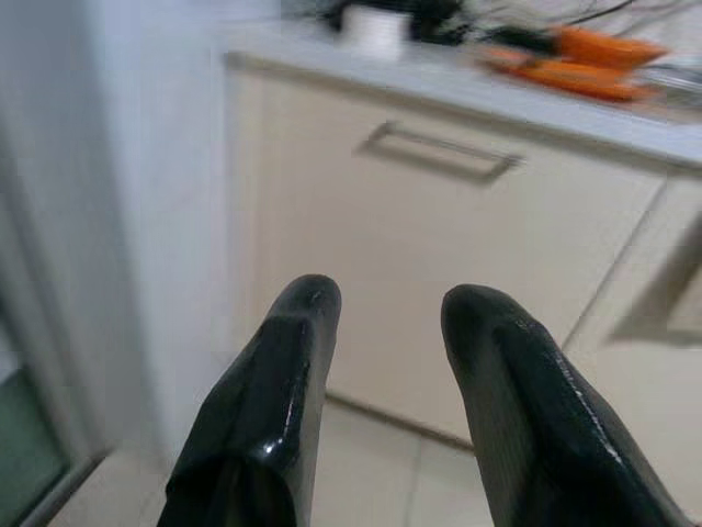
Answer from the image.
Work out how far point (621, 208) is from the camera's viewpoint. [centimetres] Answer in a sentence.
Seen from the camera, point (621, 208) lies at a depth of 65.0cm.
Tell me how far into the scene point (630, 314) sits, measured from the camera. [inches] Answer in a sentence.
Point (630, 314) has a depth from the camera of 28.9in.
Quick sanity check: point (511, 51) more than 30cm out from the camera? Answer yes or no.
Yes.
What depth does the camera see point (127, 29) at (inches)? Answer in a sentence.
From the lens, point (127, 29) is about 17.2in away.
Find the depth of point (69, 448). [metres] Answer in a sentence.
Measured from the camera, point (69, 448) is 0.840m away.
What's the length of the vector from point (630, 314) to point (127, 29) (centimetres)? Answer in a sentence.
A straight line from point (630, 314) to point (127, 29) would be 80.6cm long.
